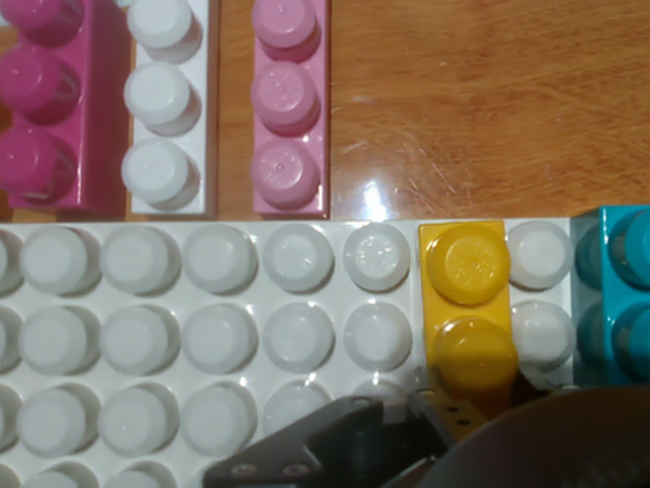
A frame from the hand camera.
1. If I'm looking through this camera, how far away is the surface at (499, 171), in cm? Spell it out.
twenty-seven centimetres
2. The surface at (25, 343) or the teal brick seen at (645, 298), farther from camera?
the surface at (25, 343)
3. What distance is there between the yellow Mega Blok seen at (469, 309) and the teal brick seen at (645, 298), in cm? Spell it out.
seven centimetres
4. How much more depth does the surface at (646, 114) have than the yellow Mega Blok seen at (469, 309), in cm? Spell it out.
eight centimetres
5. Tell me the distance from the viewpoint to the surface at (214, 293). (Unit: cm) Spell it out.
twenty-five centimetres
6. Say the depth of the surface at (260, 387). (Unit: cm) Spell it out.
twenty-five centimetres
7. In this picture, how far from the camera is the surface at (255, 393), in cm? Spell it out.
twenty-five centimetres
